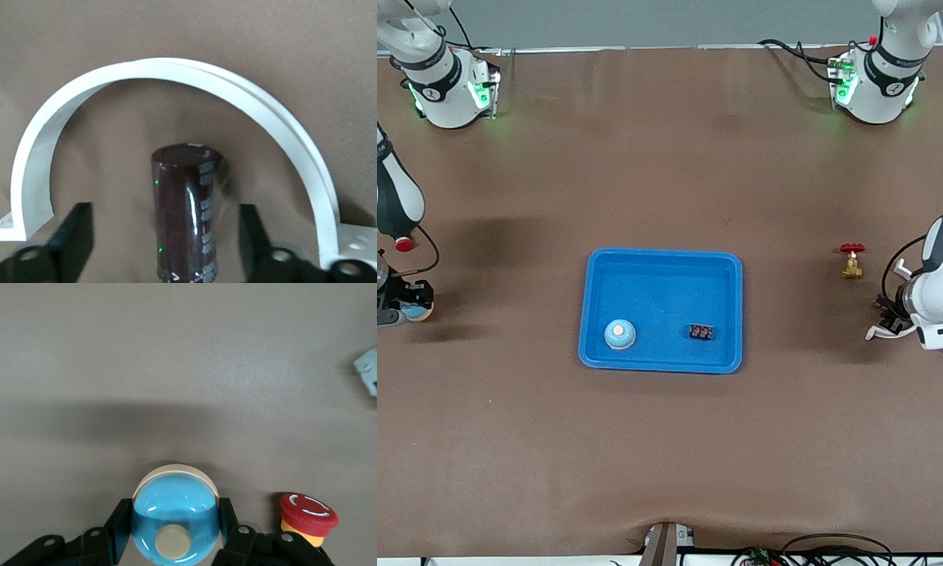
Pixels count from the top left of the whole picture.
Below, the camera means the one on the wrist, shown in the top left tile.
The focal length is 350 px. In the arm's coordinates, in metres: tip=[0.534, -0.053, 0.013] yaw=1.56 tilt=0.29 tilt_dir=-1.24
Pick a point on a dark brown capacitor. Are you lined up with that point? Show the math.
Dark brown capacitor: pixel (187, 213)
Spot straight below the gripper: (164, 231)
Offset right in the picture ≈ 0.014 m
Offset up in the picture ≈ 0.017 m
Picture right, in the arm's axes = (cos(yaw), sin(yaw)) = (cos(1.56), sin(1.56)) = (0.011, 1.000)
Picture up, in the arm's axes = (-sin(yaw), cos(yaw)) = (-1.000, 0.011)
Move = offset right × picture right + offset up × picture up = 0.014 × (0.011, 1.000) + 0.017 × (-1.000, 0.011) = (-0.017, 0.014) m
New position = tip + move = (0.534, -0.053) + (-0.017, 0.014) = (0.517, -0.039) m
Distance to move = √((-0.017)² + 0.014²) = 0.022 m
Lined up (within 0.02 m)? 0.022 ≥ 0.02, so no
